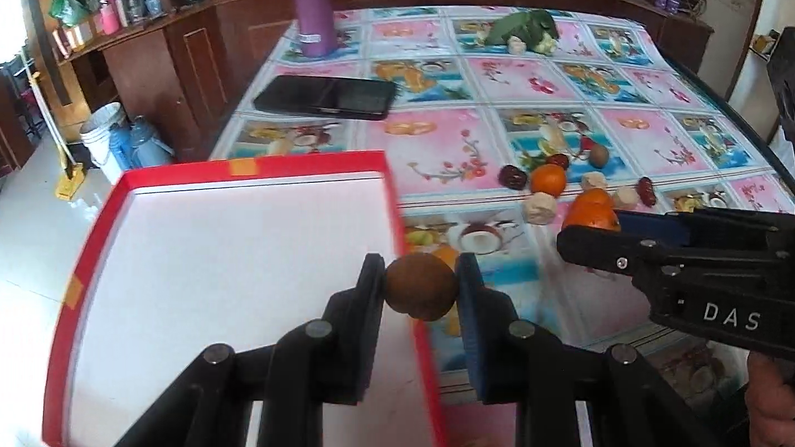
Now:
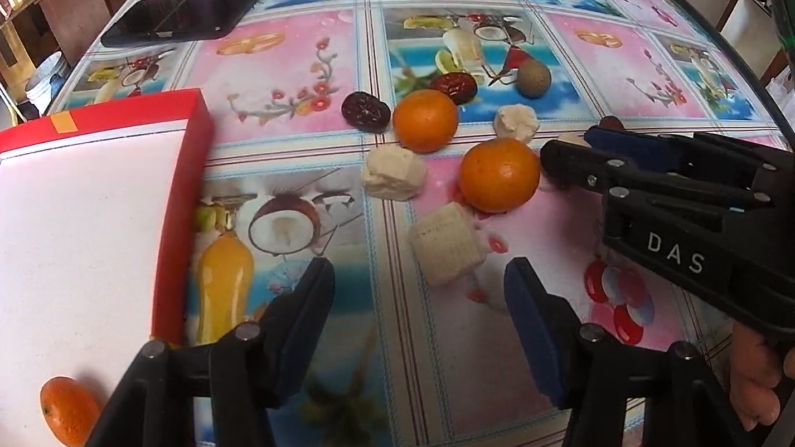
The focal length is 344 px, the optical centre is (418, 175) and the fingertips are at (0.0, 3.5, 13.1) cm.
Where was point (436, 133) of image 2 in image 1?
[558, 187]
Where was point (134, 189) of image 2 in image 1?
[354, 219]
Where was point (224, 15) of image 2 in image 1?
[381, 104]
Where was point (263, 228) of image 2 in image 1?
[468, 241]
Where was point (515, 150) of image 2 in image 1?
[601, 195]
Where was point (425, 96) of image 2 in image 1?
[550, 168]
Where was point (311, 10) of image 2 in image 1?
[445, 106]
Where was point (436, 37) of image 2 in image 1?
[535, 130]
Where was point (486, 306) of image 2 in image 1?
[599, 276]
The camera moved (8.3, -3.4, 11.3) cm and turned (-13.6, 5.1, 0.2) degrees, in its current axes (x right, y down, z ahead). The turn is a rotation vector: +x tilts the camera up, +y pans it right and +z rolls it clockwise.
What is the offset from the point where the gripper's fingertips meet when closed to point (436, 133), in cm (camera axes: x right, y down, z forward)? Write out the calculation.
Same point in image 1: (558, 187)
Lens distortion: too large to triangulate
Depth ≈ 15.6 cm
Right of the camera = (x - centre x) * depth / focal length = (436 - 418) * 15.6 / 344 = 0.8 cm
Down from the camera = (y - centre y) * depth / focal length = (133 - 175) * 15.6 / 344 = -1.9 cm
Offset = (right, down, depth) - fingertips = (0.8, -1.9, 15.6) - (0.0, 3.5, 13.1) = (0.8, -5.4, 2.5) cm
Between the fingers? no
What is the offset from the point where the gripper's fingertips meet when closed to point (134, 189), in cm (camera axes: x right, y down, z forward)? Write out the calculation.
Same point in image 1: (354, 219)
Lens distortion: too large to triangulate
Depth ≈ 13.7 cm
Right of the camera ≈ -15.2 cm
Down from the camera ≈ 0.7 cm
Offset = (right, down, depth) - fingertips = (-15.2, 0.7, 13.7) - (0.0, 3.5, 13.1) = (-15.2, -2.8, 0.6) cm
Between the fingers? no
